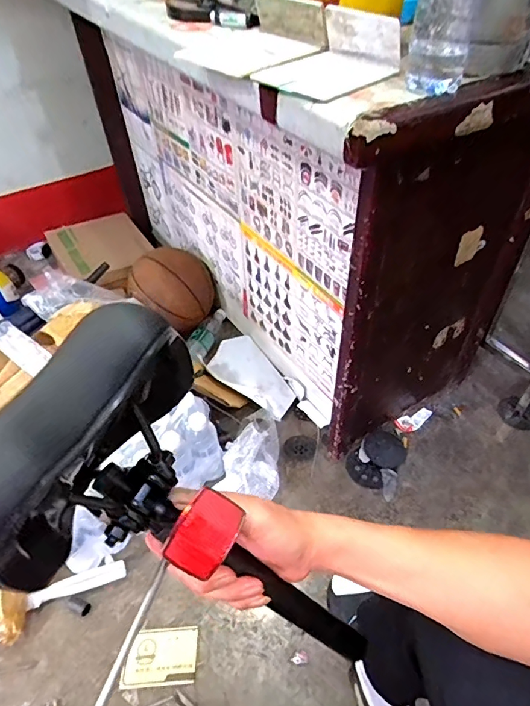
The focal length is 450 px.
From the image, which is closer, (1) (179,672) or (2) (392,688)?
(2) (392,688)

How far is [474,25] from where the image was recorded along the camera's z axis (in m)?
0.53

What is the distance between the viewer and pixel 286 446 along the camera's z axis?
3.544ft

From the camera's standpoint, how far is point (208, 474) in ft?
3.38

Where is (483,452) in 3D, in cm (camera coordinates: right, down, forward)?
(54.2, 24.7, 106.0)

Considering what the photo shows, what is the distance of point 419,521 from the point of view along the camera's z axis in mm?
950

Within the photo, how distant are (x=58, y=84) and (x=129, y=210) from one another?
0.37 metres

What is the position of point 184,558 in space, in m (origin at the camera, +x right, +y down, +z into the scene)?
(-0.051, 0.132, 0.283)

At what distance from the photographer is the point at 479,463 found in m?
1.04

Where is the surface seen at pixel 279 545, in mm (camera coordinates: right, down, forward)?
(11, 146, 328)

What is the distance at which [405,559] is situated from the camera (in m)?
0.34

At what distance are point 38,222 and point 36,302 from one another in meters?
0.75

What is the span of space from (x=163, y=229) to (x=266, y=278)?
0.62 metres

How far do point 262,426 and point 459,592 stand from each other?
30.50 inches

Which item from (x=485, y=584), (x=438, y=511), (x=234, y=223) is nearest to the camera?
(x=485, y=584)

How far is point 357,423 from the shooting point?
107.2cm

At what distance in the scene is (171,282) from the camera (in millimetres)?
1262

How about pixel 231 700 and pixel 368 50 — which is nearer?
pixel 368 50

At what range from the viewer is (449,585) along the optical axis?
32.4 cm

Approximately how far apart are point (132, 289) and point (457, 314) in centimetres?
84.3

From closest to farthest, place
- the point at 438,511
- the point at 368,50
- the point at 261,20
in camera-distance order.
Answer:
the point at 368,50 → the point at 261,20 → the point at 438,511

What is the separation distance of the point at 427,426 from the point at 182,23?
3.112ft

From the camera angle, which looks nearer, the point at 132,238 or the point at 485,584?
the point at 485,584
